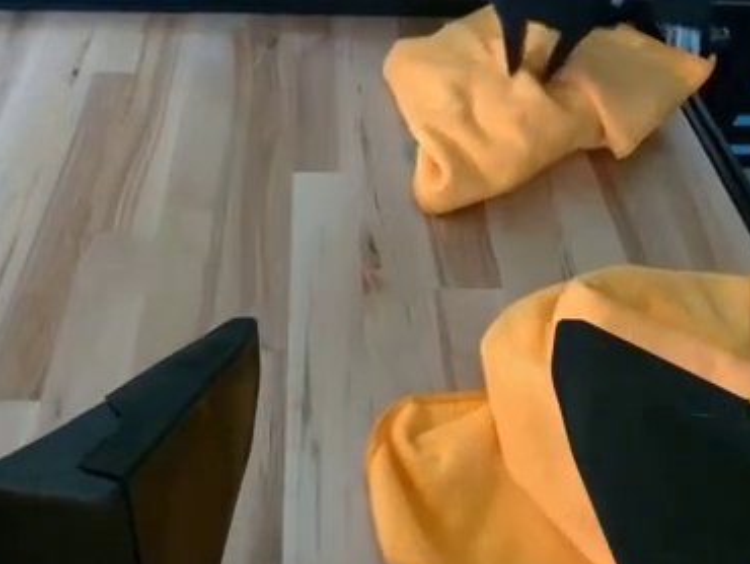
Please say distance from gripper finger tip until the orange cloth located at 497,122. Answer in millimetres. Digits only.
367
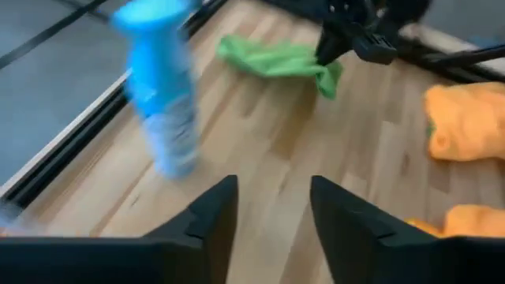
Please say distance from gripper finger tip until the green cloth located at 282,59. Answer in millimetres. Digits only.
384
